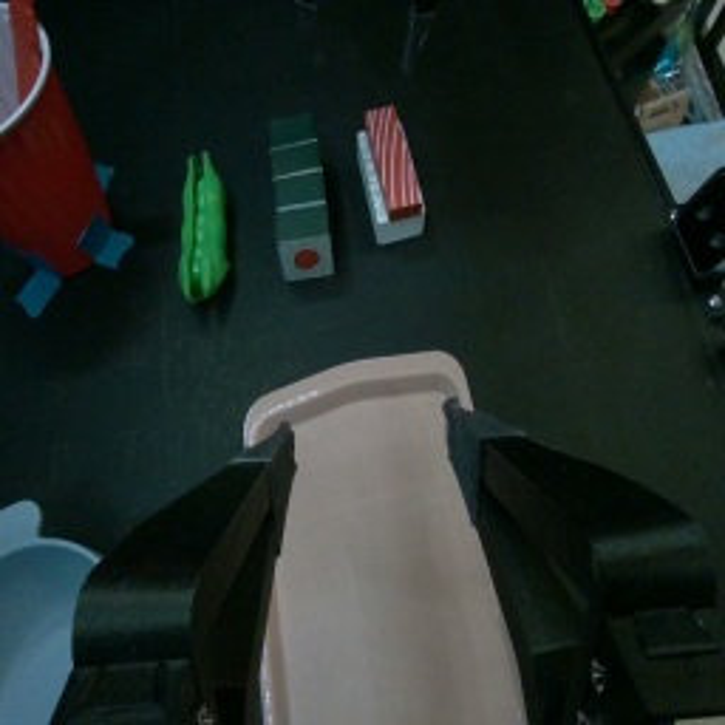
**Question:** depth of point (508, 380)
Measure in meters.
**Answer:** I'd estimate 0.313 meters.

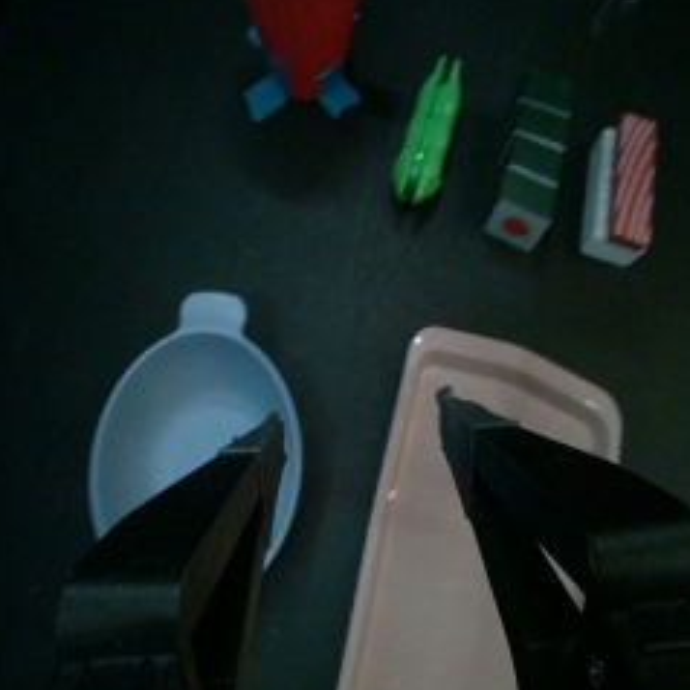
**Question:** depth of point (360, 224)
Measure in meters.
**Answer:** I'd estimate 0.352 meters.

